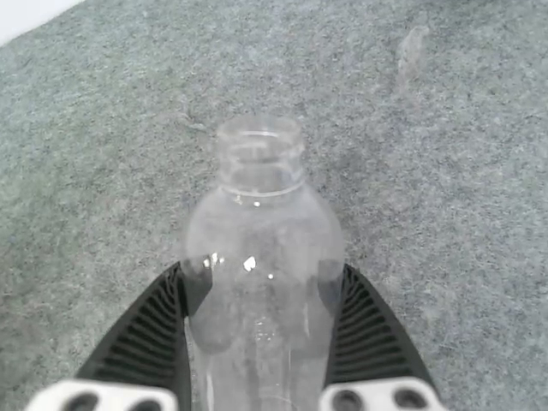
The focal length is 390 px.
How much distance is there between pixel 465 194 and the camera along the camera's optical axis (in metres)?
0.245

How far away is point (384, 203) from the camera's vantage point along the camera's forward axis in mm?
248

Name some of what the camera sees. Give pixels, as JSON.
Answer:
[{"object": "clear bottle", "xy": [257, 248]}]

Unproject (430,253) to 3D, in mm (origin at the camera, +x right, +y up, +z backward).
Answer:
(88, -28, -229)

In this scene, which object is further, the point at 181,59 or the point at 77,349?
the point at 181,59

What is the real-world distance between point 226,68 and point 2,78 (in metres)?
0.215

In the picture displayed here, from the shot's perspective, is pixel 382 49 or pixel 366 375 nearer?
pixel 366 375

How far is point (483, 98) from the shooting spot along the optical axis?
27.7cm

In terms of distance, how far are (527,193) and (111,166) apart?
0.283 metres

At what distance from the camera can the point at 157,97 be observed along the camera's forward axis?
313 mm

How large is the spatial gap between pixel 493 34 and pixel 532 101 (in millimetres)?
69

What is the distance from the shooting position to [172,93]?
0.313m

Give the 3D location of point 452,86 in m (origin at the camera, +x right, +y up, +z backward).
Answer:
(0.125, 0.088, -0.284)

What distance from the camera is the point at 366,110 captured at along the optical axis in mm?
283

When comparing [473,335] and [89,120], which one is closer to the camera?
[473,335]

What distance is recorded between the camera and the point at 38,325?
23.9cm

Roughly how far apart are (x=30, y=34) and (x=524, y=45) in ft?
1.461

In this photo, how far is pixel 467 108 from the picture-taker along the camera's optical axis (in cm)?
27.4
